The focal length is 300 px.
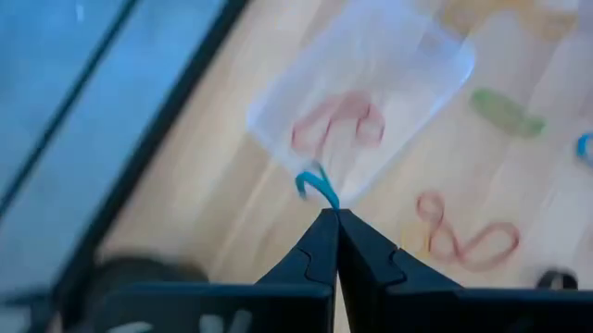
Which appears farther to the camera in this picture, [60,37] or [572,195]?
[60,37]

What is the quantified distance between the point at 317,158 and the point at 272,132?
0.217 ft

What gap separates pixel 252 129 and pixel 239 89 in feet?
0.198

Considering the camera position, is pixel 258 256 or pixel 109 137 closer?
pixel 258 256

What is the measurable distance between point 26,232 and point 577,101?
70.6 centimetres

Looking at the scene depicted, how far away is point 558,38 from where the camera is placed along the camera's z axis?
340 mm

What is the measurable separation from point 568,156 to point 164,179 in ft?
1.535

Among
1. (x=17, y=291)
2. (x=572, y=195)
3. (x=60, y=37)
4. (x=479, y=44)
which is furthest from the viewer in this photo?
(x=60, y=37)

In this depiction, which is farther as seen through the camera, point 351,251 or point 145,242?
point 145,242

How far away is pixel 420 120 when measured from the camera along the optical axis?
349 mm

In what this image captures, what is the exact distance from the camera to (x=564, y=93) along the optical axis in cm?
32.7

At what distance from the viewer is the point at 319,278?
59 millimetres

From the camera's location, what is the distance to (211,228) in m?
0.367

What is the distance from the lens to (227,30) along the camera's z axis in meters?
0.419

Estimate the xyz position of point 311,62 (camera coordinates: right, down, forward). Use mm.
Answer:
(16, -140, 388)

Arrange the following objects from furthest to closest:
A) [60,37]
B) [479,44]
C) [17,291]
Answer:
[60,37]
[17,291]
[479,44]

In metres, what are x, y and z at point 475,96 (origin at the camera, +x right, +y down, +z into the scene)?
(0.203, -0.085, 0.343)

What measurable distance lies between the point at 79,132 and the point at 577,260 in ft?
2.056

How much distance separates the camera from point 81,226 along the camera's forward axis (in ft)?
1.313

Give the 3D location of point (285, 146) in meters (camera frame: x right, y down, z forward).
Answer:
(-0.016, -0.029, 0.371)

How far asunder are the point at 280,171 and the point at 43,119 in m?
0.380

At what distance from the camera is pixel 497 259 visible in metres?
0.307

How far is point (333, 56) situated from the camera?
384 mm
